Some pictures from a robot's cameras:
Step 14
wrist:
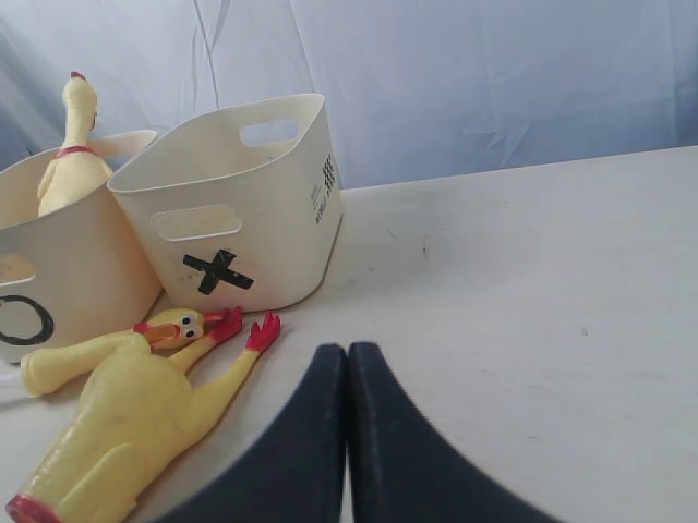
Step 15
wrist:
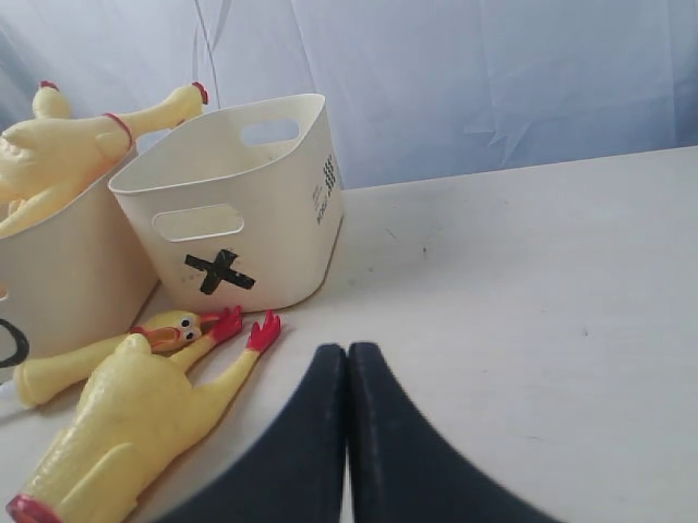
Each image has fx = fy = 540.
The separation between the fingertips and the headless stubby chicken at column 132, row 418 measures 263 mm.
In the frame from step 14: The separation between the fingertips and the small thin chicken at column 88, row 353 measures 400 mm.
